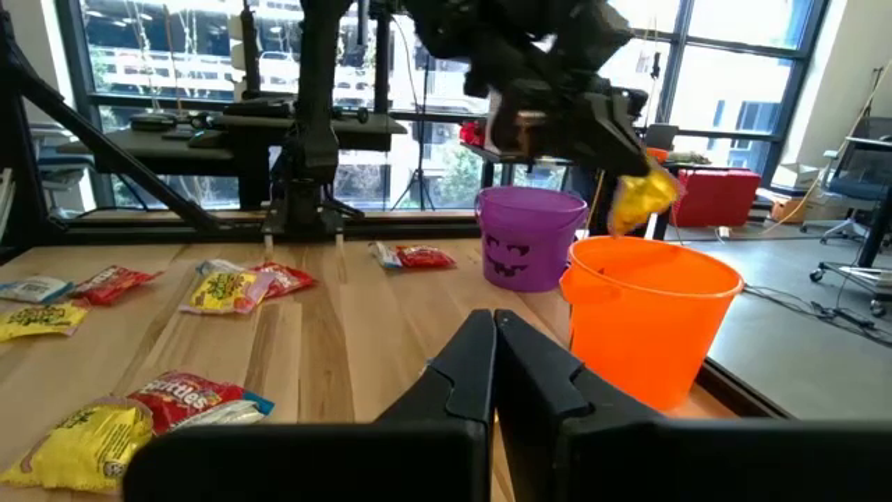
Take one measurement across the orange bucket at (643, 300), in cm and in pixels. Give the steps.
Physical size ≈ 12.7 cm
Edge pixels: (565, 273), (708, 345)
Size in the image = sqrt((708 - 565)^2 + (345 - 273)^2) = 160 px
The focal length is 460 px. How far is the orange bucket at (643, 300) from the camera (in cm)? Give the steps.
Depth = focal length * physical size / size in the image = 460 * 12.7 / 160 = 36.5 cm
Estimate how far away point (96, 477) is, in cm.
26.7
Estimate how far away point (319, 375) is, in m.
0.400
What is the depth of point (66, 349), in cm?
40.6
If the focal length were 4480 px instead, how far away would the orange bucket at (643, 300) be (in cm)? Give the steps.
Depth = focal length * physical size / size in the image = 4480 * 12.7 / 160 = 355.6 cm
